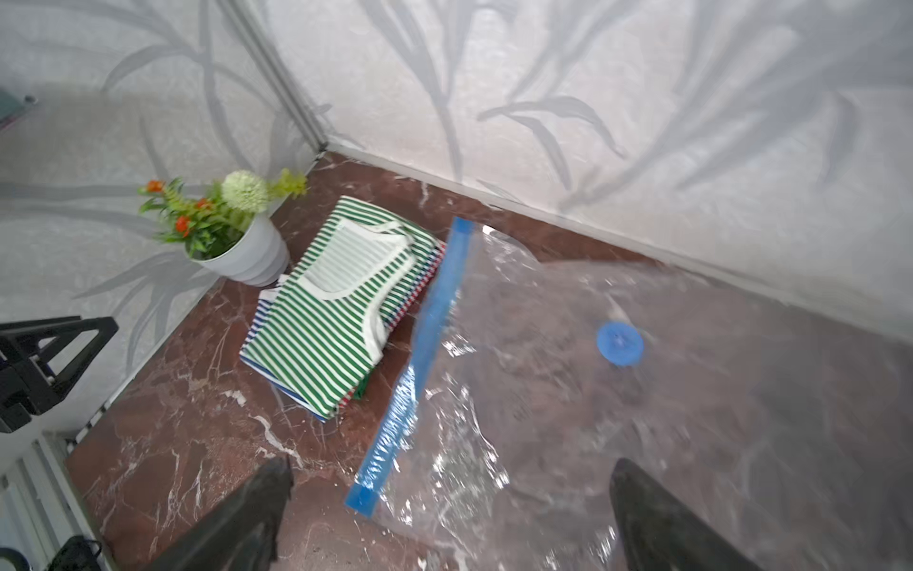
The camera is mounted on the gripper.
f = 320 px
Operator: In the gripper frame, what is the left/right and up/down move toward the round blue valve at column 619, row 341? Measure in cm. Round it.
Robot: right: 22 centimeters, then down: 15 centimeters
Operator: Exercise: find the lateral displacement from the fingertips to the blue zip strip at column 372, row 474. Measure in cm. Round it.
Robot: left: 10 centimeters
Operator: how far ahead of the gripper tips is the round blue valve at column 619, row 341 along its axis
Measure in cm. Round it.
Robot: around 28 centimeters
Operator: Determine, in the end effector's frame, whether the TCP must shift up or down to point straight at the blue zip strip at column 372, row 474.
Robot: down
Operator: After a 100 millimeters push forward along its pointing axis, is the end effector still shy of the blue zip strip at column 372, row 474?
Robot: yes
